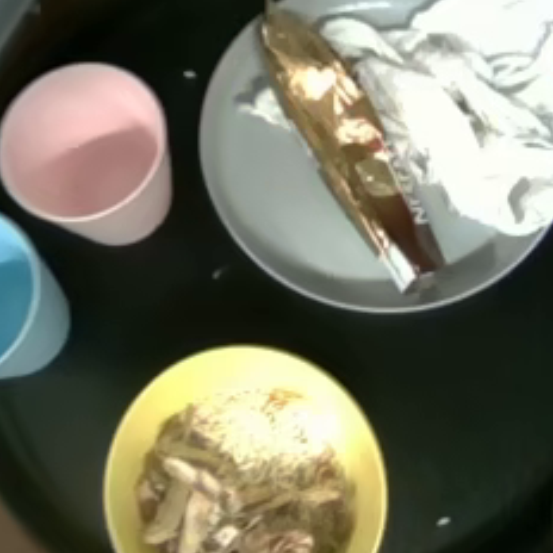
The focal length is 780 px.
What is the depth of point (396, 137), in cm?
39.1
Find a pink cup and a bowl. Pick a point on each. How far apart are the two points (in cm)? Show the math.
Pink cup: pixel (84, 163), depth: about 39.5 cm
Bowl: pixel (227, 370), depth: about 36.4 cm
Gap in the image plane: about 12.2 cm
Depth gap = 39.5 - 36.4 = 3.1 cm
Straight-line distance = sqrt(gap in the image plane^2 + depth gap^2) = sqrt(12.2^2 + 3.1^2) = 12.6 cm
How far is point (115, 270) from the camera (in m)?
0.417
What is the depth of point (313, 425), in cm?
37.0
